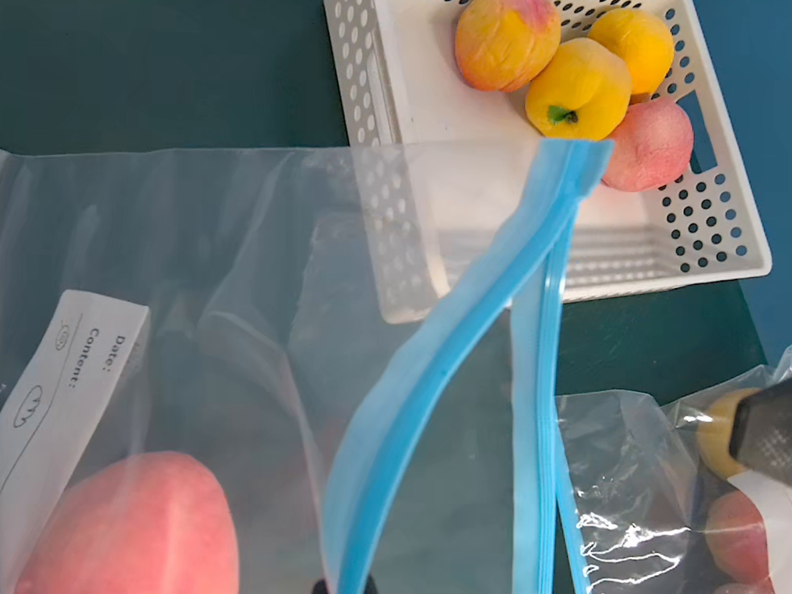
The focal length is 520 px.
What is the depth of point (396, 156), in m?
0.339
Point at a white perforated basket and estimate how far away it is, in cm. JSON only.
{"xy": [670, 237], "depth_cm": 46.8}
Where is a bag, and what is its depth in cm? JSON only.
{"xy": [722, 571], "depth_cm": 35.9}
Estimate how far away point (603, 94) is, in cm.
39.9
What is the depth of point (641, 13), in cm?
42.9
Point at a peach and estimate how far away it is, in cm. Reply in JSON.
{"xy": [509, 19], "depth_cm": 37.7}
